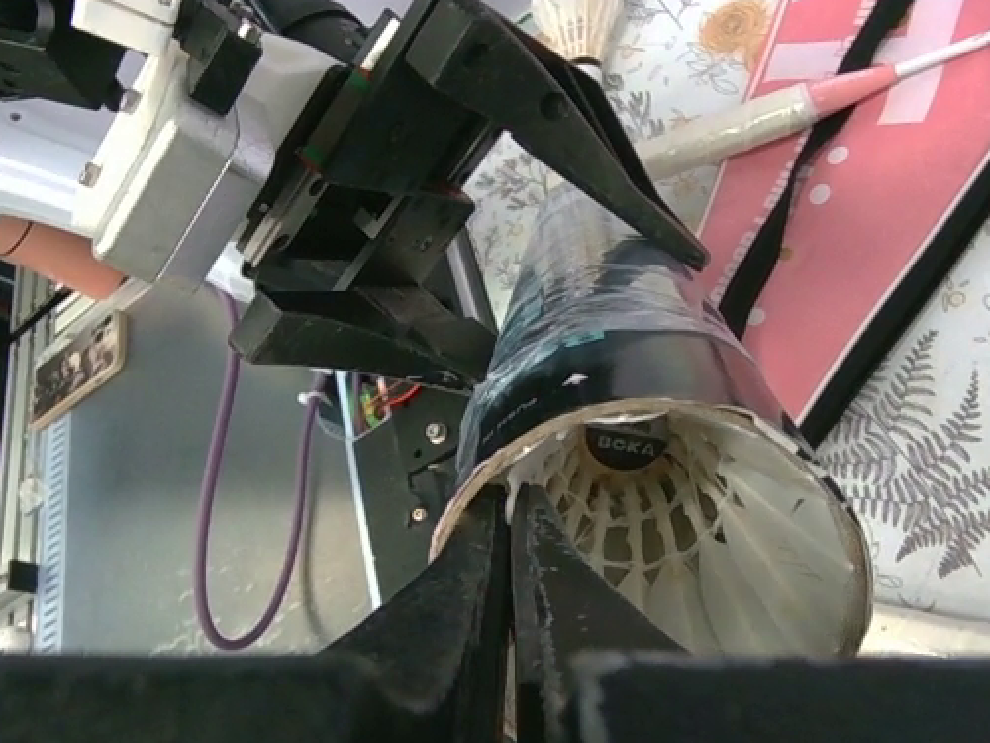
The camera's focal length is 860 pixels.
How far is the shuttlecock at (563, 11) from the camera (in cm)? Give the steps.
Physical span ≈ 6.2 cm
Edges: (532, 2), (615, 28)
Span in pixels = √((615 − 532)² + (28 − 2)²) = 87 px
Distance from the camera = focal length × physical span ÷ span in pixels = 860 × 6.2 ÷ 87 = 61.3 cm
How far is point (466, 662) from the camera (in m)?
0.073
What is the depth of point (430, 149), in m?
0.259
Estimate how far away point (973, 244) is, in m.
0.425
